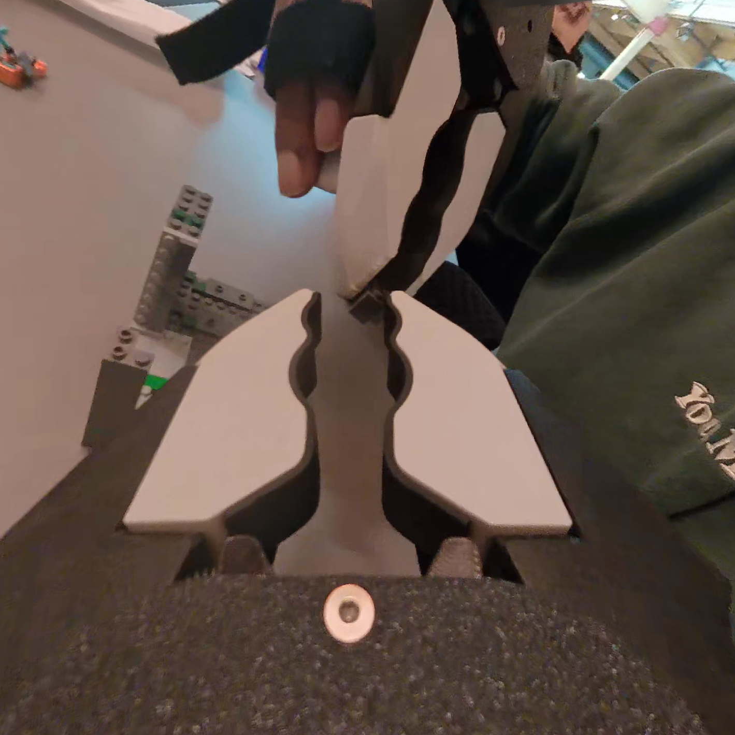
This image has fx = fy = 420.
The z-distance from the camera to point (432, 517) is 7.1 cm.
A string stretched from point (432, 517) to point (575, 500) would measure 2.3 cm.
Of the two, point (446, 244) and point (83, 224), the one nearest the camera is point (446, 244).
From where the picture was taken, point (575, 500) is about 7.0 cm away.
